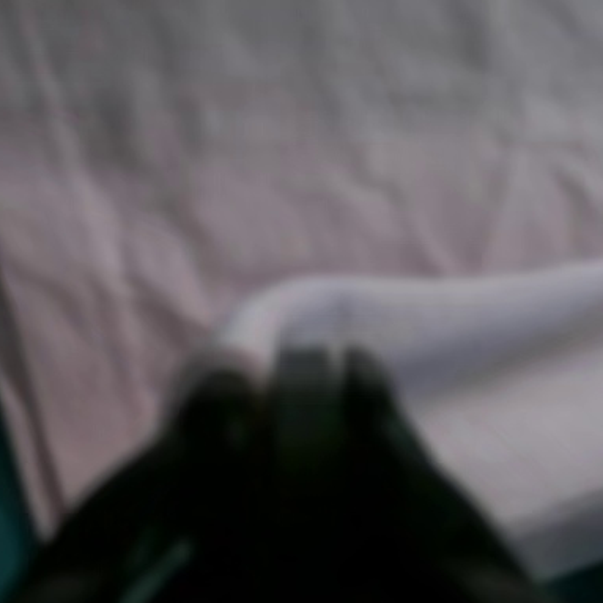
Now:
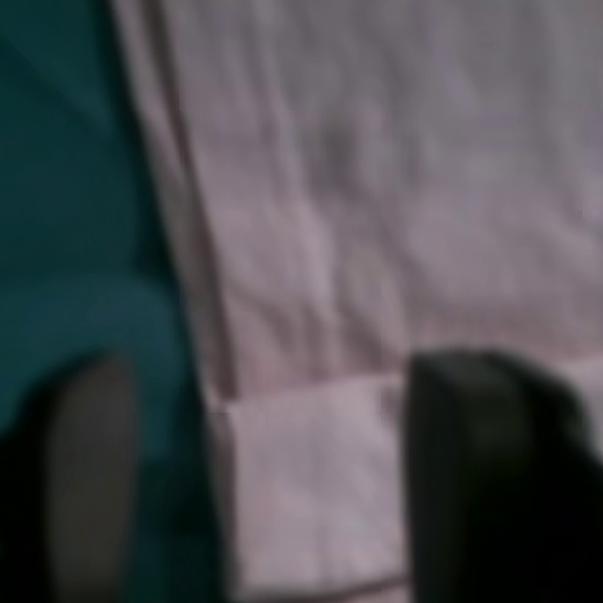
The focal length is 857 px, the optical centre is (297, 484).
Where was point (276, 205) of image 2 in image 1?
[52, 179]
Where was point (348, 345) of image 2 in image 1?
[144, 317]
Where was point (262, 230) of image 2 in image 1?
[39, 206]
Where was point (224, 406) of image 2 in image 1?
[18, 393]
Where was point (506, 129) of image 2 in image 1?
[285, 90]
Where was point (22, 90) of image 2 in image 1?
out of view
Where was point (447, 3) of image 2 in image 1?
out of view
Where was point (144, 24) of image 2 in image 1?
out of view
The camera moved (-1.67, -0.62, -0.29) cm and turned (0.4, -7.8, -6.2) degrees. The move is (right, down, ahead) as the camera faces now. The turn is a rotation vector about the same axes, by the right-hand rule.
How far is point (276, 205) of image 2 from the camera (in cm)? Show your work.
Same point in image 1: (52, 179)
Lens distortion: small
Corrected for the turn = (52, 179) rotated by (-0.4, 7.8, 6.2) degrees = (207, 176)
Disparity in x = 207 − 276 = -69 px
Pixels from centre = 207 − 297 = -90 px
Depth = (focal length × move right − pixels from centre × move ahead) ÷ disparity = (857 × (-1.67) − (-90) × (-0.29)) ÷ (-69) = (-1431.19 − 26.1) ÷ (-69) = -1457.29 ÷ (-69) = 21.1 cm
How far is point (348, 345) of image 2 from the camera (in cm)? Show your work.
Same point in image 1: (144, 317)
Lens distortion: small
Corrected for the turn = (144, 317) rotated by (-0.4, 7.8, 6.2) degrees = (280, 316)
Disparity in x = 280 − 348 = -68 px
Pixels from centre = 280 − 297 = -17 px
Depth = (focal length × move right − pixels from centre × move ahead) ÷ disparity = (857 × (-1.67) − (-17) × (-0.29)) ÷ (-68) = (-1431.19 − 4.93) ÷ (-68) = -1436.12 ÷ (-68) = 21.1 cm
